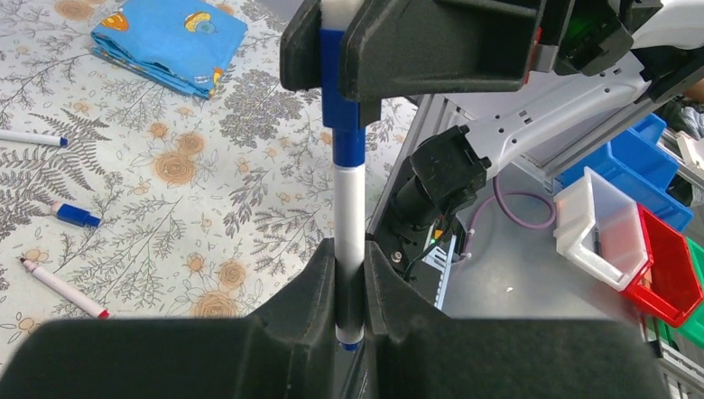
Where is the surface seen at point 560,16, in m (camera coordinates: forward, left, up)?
(0.133, -0.073, 0.064)

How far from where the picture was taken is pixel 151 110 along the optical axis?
468 mm

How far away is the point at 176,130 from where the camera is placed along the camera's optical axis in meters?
0.470

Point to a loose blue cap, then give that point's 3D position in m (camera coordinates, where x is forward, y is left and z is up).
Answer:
[78,216], at (0.365, 0.257, -0.016)

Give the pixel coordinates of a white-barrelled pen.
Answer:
(350,216)

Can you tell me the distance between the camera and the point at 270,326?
0.074 metres

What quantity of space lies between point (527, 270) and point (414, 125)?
0.301 metres

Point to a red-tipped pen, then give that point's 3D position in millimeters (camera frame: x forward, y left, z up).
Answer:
(63, 288), at (335, 248, -76)

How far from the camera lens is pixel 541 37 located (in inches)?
5.35

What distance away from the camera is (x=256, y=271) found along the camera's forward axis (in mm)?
421

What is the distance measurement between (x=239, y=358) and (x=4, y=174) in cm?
45.8

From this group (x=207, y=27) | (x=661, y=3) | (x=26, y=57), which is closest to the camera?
(x=661, y=3)

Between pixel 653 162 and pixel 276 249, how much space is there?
0.799 m

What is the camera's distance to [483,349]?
0.033 metres

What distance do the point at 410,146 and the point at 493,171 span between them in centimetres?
22.4

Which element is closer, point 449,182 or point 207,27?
point 449,182

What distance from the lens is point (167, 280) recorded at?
0.379 metres

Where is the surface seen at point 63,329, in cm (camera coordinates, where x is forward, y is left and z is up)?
(3.4, 2.5, -1.1)

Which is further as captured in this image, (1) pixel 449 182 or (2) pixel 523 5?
(1) pixel 449 182

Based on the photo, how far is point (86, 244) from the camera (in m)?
0.365
